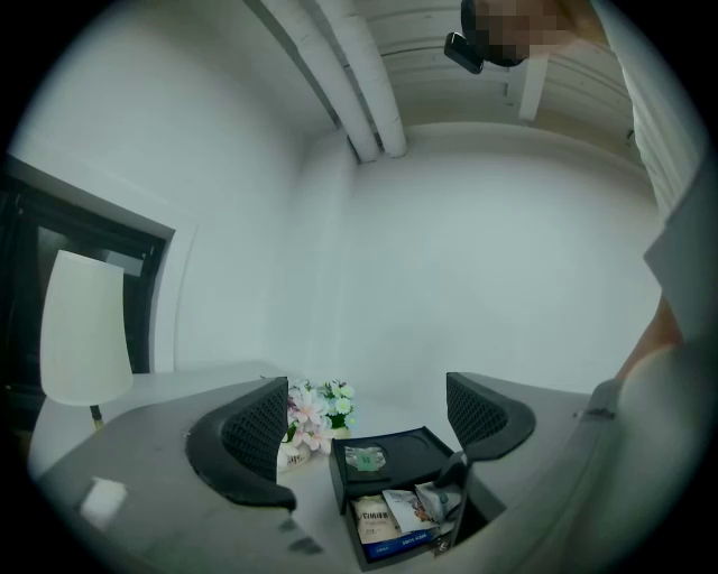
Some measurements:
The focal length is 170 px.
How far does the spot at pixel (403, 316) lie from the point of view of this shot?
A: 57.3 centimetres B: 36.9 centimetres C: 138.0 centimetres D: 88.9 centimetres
D
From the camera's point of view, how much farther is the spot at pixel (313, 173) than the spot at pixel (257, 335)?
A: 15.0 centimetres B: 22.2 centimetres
A
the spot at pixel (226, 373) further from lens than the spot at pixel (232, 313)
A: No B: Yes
A
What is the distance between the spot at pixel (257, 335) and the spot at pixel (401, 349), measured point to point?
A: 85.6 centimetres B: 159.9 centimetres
A
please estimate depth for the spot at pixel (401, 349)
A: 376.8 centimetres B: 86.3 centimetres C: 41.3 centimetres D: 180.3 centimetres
B
